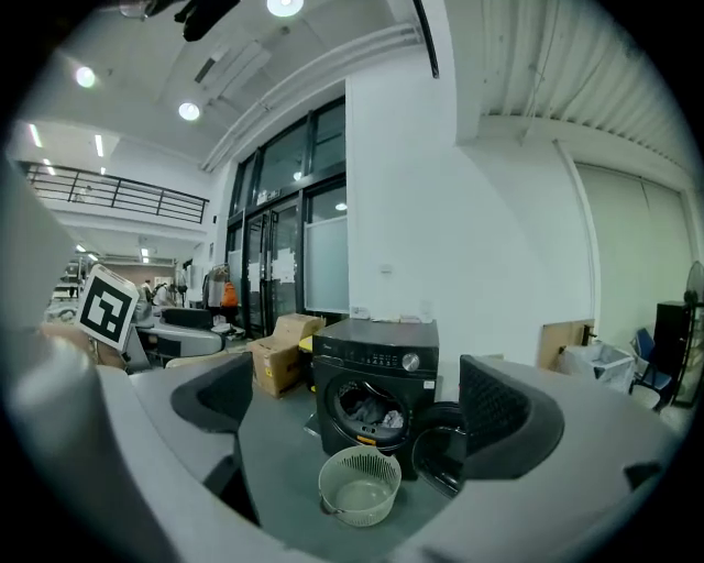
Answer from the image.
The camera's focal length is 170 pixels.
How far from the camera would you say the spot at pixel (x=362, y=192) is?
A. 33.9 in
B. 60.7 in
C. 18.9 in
B
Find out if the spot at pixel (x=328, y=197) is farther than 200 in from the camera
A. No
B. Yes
A
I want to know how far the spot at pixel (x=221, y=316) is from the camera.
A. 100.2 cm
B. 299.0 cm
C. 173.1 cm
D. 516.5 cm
B
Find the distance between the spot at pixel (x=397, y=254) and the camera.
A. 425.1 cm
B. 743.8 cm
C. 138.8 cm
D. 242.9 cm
C
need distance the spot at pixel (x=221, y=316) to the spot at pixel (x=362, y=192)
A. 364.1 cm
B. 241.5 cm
A
